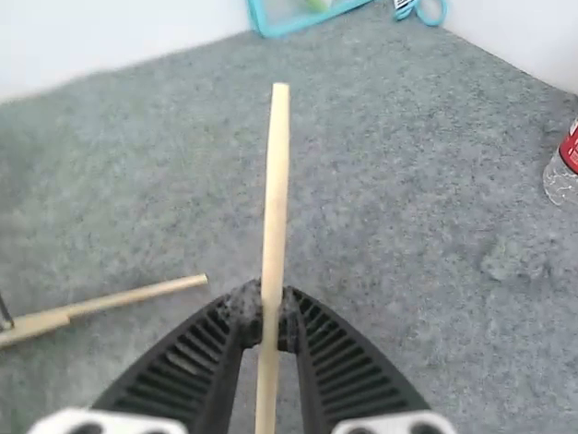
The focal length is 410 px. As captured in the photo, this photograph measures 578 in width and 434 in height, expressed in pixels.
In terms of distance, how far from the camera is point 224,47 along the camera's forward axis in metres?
0.471

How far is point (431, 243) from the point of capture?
29.6 centimetres

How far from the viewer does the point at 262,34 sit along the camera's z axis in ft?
1.578

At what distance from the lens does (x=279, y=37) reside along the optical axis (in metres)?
0.481

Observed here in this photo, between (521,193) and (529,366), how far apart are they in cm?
14.1

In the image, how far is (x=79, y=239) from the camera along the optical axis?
0.307 meters

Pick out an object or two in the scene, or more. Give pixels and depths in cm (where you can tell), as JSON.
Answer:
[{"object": "chopstick", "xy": [273, 189]}, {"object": "bottle", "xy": [567, 162], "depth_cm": 30.4}, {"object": "teal tray", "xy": [300, 16], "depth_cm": 49.8}]

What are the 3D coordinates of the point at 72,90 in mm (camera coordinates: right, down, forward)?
(-220, -128, 431)

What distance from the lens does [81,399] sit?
236 millimetres

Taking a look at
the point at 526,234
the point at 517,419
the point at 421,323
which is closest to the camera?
the point at 517,419

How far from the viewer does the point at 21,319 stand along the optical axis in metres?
0.268

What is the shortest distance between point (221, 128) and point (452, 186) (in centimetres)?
20.7

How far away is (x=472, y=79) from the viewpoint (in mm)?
420

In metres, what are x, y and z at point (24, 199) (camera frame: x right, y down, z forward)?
(-0.208, -0.013, 0.334)

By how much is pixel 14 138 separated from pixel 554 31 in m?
0.522

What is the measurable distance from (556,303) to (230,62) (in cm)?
37.3

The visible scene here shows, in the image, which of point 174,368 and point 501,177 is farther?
point 501,177

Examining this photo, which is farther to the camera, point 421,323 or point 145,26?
point 145,26
